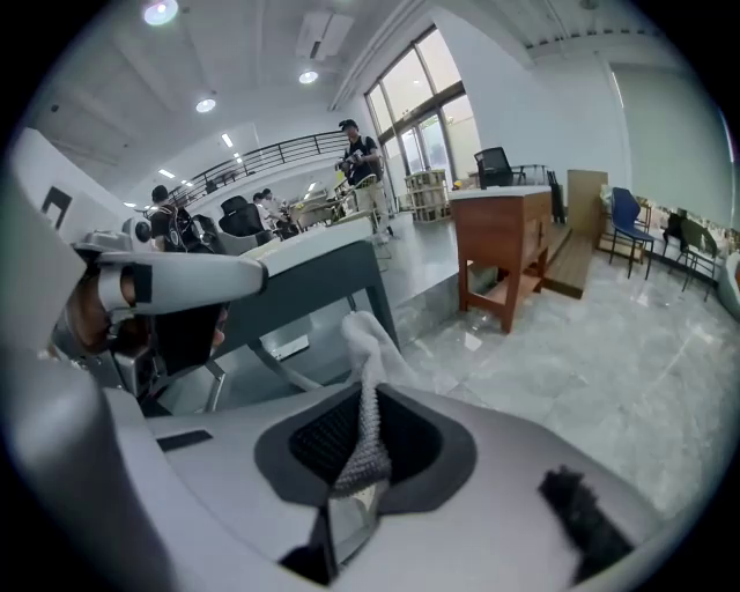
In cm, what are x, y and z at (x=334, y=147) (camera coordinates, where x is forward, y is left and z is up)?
(485.0, 134.4, 524.8)

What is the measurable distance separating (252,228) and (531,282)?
8.586 ft

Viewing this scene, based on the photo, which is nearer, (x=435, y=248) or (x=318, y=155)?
(x=435, y=248)

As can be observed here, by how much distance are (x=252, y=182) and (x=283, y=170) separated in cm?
103.6

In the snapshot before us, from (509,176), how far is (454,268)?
1.809 metres

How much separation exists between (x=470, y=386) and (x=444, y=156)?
181.16 inches

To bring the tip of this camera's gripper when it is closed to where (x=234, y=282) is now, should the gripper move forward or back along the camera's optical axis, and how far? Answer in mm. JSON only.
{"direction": "back", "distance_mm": 20}

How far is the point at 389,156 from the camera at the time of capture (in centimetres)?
457.2

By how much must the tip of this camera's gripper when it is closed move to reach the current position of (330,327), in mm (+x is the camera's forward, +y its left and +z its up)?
(571, 166, -64)

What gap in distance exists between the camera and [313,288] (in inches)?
10.55

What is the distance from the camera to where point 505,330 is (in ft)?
2.856

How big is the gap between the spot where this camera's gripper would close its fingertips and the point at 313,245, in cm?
20.6

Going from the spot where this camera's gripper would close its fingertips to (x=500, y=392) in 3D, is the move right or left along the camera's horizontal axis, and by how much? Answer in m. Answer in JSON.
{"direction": "right", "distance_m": 0.576}

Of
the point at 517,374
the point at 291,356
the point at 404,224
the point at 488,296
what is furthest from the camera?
the point at 404,224

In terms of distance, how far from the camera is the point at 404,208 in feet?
17.657

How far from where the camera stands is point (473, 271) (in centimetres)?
111.6

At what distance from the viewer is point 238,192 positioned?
160.12 inches

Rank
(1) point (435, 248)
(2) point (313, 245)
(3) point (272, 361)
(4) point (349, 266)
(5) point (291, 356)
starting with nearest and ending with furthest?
1. (2) point (313, 245)
2. (4) point (349, 266)
3. (3) point (272, 361)
4. (5) point (291, 356)
5. (1) point (435, 248)

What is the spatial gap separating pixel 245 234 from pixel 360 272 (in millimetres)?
2046

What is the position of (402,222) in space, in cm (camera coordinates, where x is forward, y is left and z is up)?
(351.1, -62.8, 162.2)

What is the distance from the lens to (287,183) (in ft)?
15.540

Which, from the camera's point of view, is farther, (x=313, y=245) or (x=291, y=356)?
(x=291, y=356)

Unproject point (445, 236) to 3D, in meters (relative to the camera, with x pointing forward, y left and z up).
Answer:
(1.897, -0.848, 0.730)

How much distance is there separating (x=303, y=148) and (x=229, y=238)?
224.08 inches

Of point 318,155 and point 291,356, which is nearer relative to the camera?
point 291,356

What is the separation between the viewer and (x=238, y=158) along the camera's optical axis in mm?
3822

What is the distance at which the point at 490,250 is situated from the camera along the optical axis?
0.765 m
